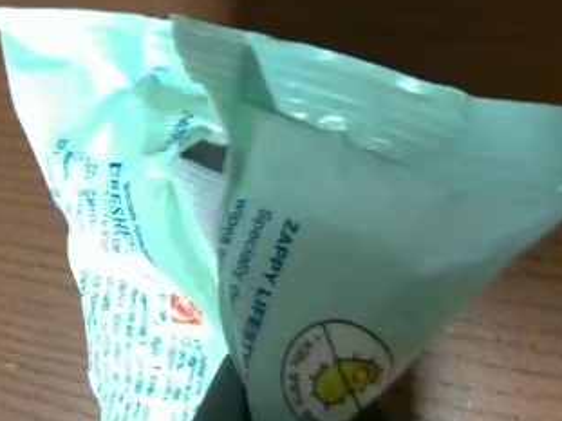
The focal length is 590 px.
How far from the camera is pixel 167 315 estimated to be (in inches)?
4.66

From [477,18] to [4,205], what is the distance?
12.9 centimetres

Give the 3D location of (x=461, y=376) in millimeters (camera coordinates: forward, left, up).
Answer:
(136, -41, -38)

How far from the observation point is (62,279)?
15.8 centimetres

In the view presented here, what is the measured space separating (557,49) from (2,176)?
14.1cm

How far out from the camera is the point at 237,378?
0.274ft

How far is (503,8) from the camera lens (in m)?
0.124

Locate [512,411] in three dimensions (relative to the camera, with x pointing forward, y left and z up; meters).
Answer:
(0.134, -0.052, -0.045)

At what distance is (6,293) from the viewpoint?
0.163 m

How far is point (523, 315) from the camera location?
131 mm

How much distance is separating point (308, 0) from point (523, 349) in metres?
0.093

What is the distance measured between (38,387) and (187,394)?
0.225 ft

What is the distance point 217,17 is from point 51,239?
7.4 centimetres

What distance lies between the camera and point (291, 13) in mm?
135

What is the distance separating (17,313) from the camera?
16.3 centimetres

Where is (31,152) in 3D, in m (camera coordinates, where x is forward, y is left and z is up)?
(0.155, 0.067, 0.016)

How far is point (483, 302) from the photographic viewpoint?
0.436 feet

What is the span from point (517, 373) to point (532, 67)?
67mm
